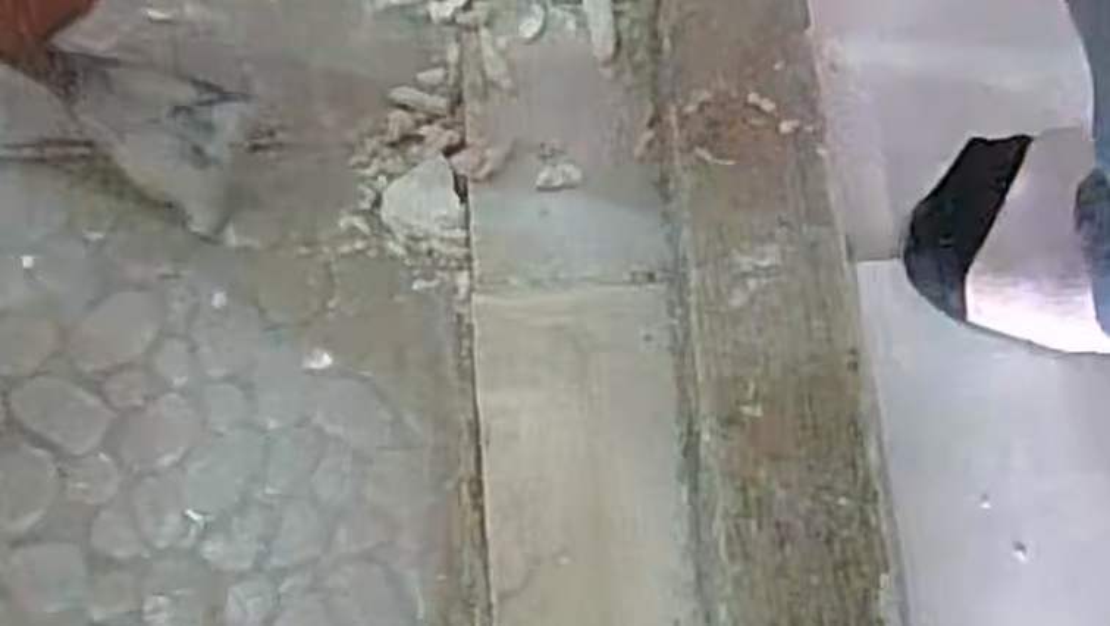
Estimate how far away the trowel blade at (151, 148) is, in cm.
50.9
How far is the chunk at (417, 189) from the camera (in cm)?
52.4
